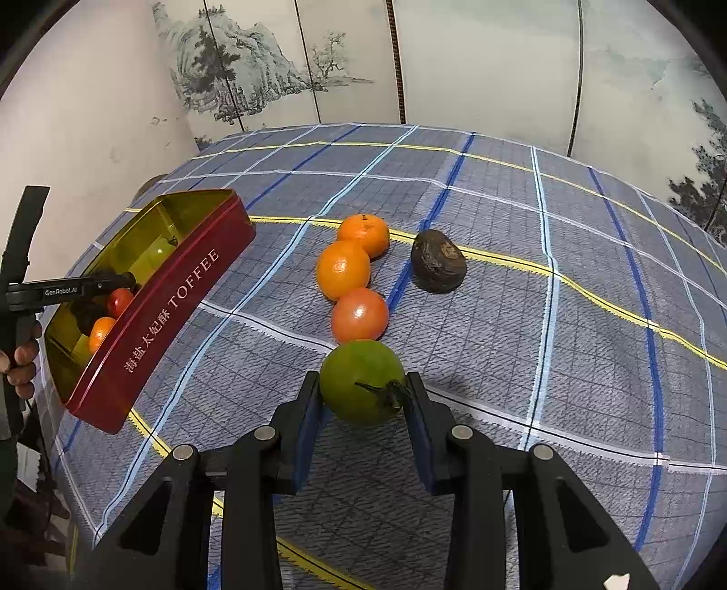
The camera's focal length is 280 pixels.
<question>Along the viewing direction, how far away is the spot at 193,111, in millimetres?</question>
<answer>1127</answer>
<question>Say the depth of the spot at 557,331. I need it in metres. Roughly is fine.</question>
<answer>0.14</answer>
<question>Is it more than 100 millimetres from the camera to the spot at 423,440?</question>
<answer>No.</answer>
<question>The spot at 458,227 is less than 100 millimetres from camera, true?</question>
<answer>No.</answer>
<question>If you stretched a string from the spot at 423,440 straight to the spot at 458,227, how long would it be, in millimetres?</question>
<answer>188</answer>
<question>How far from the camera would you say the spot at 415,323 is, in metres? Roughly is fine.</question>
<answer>0.16</answer>
